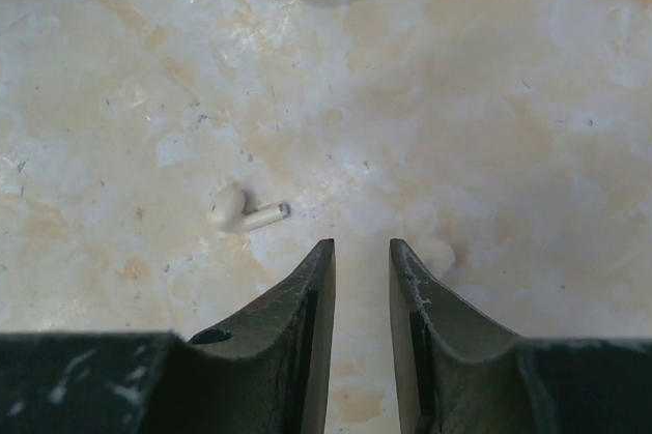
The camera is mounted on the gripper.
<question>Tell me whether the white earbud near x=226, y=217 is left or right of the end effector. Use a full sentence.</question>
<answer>Relative to my fingers, the white earbud near x=226, y=217 is on my left.</answer>
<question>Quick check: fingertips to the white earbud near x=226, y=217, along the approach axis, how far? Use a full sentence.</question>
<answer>Ignoring sideways offset, the white earbud near x=226, y=217 is ahead of the fingertips along the gripper's pointing direction by 26 millimeters.</answer>
